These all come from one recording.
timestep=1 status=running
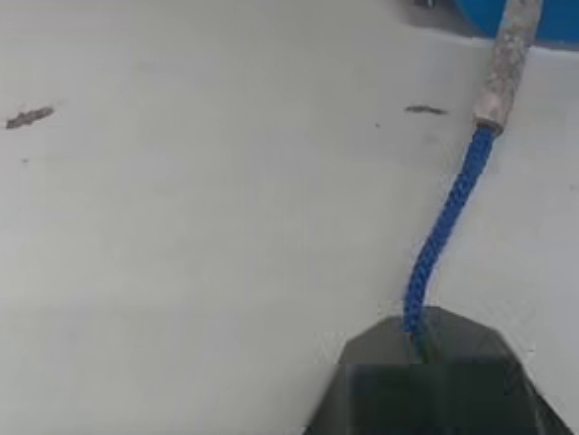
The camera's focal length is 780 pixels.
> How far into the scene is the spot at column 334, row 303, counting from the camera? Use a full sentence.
The spot at column 334, row 303 lies at roughly 4.1 inches from the camera.
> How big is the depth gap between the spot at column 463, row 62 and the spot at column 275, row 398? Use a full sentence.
Depth-wise, the spot at column 463, row 62 exceeds the spot at column 275, row 398 by 0.9 inches.
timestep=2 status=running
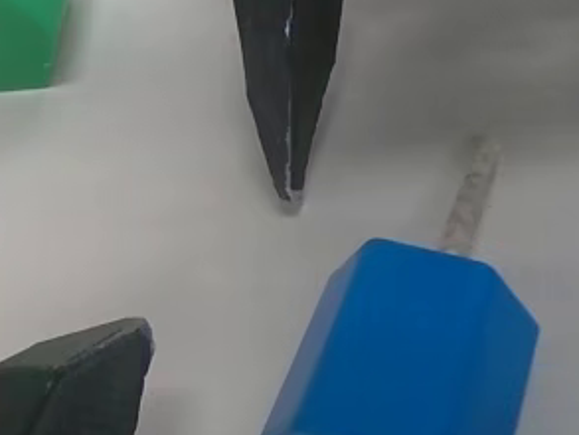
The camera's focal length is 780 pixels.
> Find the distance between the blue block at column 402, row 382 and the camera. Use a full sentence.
Along the camera's viewing axis, the blue block at column 402, row 382 is 3.7 inches out.
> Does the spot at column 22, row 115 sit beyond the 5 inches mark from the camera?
Yes
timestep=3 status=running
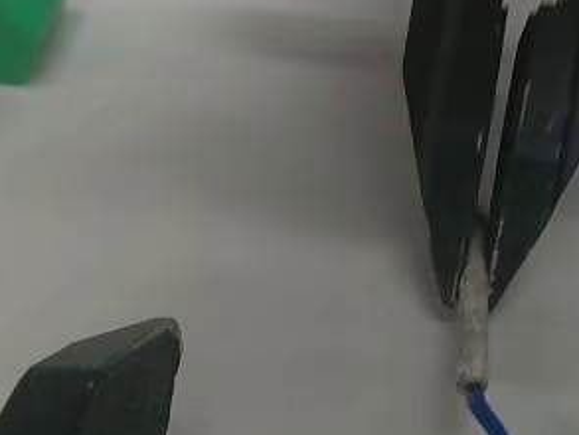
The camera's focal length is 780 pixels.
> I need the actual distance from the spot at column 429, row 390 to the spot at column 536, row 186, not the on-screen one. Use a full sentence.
As the crow flies, the spot at column 429, row 390 to the spot at column 536, row 186 is 1.5 inches.
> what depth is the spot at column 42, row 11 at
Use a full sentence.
Relative to the camera, the spot at column 42, row 11 sits at a depth of 7.5 inches.
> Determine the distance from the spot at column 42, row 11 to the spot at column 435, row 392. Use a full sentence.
The direct distance between the spot at column 42, row 11 and the spot at column 435, row 392 works out to 5.0 inches.
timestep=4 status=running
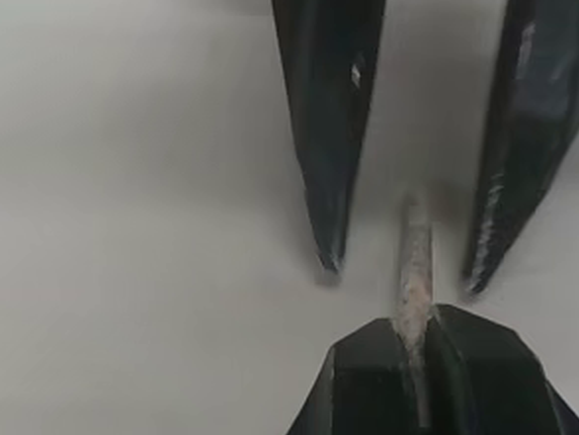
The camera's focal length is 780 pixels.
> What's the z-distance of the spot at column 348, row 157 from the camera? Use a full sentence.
In this image, the depth of the spot at column 348, row 157 is roughly 4.6 inches.
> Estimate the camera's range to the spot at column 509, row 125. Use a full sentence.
Looking through the camera, the spot at column 509, row 125 is about 4.2 inches away.
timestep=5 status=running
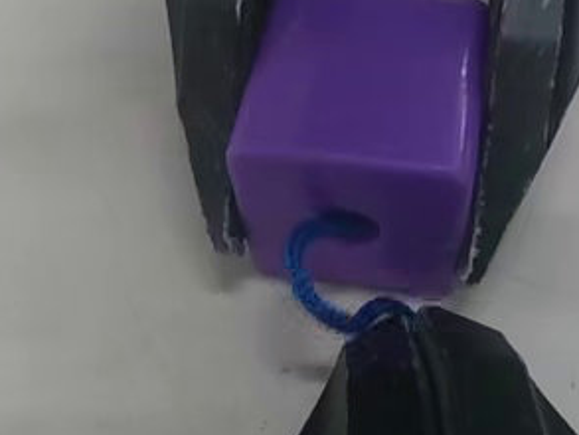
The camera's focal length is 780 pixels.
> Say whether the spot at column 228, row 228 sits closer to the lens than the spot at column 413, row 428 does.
No
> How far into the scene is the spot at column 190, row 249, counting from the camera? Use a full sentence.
The depth of the spot at column 190, row 249 is 4.6 inches.
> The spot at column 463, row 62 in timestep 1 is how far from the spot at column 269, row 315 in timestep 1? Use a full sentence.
As the crow flies, the spot at column 269, row 315 in timestep 1 to the spot at column 463, row 62 in timestep 1 is 2.0 inches.
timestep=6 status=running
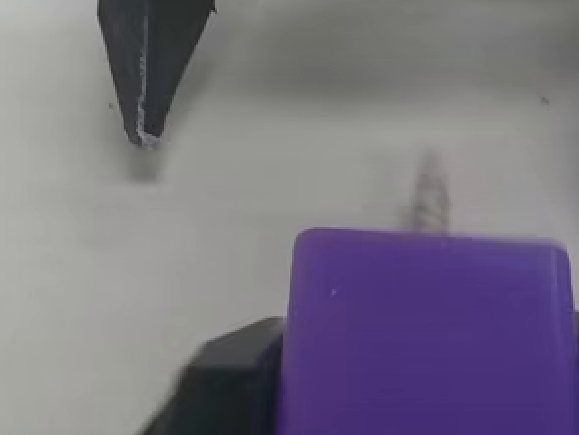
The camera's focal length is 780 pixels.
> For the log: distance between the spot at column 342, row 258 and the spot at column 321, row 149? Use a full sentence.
The vector from the spot at column 342, row 258 to the spot at column 321, row 149 has a length of 2.0 inches.
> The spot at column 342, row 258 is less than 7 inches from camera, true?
Yes
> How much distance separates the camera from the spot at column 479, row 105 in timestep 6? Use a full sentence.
The camera sees the spot at column 479, row 105 in timestep 6 at a depth of 5.4 inches.
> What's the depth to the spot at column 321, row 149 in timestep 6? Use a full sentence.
As far as I can tell, the spot at column 321, row 149 in timestep 6 is 5.2 inches from the camera.
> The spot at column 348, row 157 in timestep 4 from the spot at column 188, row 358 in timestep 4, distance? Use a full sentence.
Measured in 3D, the distance from the spot at column 348, row 157 in timestep 4 to the spot at column 188, row 358 in timestep 4 is 1.5 inches.
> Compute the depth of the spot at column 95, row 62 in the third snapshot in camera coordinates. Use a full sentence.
From the lens, the spot at column 95, row 62 in the third snapshot is about 8.0 inches away.
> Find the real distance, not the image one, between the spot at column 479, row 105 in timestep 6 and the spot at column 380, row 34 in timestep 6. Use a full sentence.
The actual distance between the spot at column 479, row 105 in timestep 6 and the spot at column 380, row 34 in timestep 6 is close to 1.0 inches.
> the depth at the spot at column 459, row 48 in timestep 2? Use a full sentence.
The image puts the spot at column 459, row 48 in timestep 2 at a depth of 6.5 inches.
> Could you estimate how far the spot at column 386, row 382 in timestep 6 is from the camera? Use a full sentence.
The z-distance from the camera to the spot at column 386, row 382 in timestep 6 is 2.9 inches.
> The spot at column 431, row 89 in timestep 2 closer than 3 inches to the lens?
No
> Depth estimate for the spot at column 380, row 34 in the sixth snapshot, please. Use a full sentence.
The spot at column 380, row 34 in the sixth snapshot appears at a camera distance of 5.9 inches.
